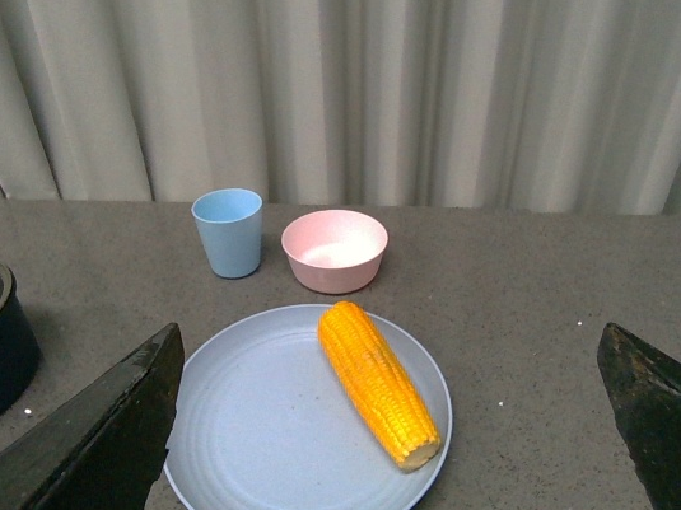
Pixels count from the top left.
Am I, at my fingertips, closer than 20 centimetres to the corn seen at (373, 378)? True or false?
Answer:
False.
